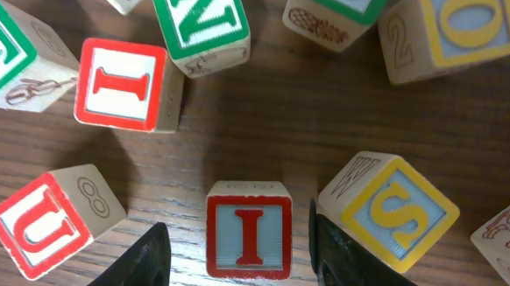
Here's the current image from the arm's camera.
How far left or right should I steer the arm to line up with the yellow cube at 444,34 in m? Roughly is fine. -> right: 0.07 m
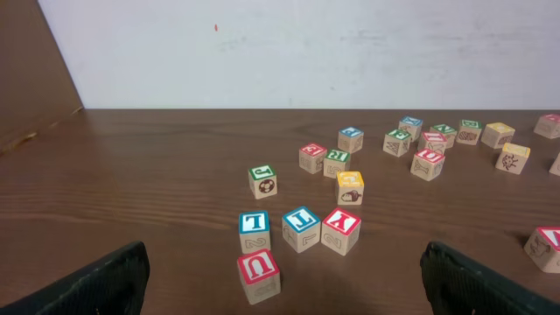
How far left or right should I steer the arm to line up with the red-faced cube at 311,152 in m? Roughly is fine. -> right: 0.04 m
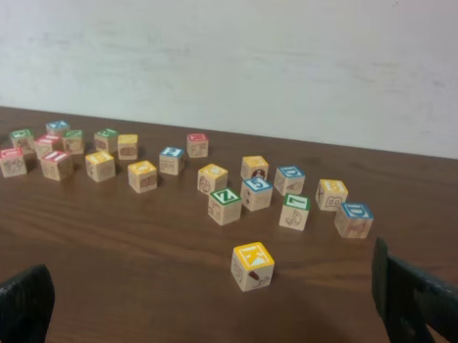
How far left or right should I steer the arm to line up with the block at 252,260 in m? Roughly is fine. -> right: 0.04 m
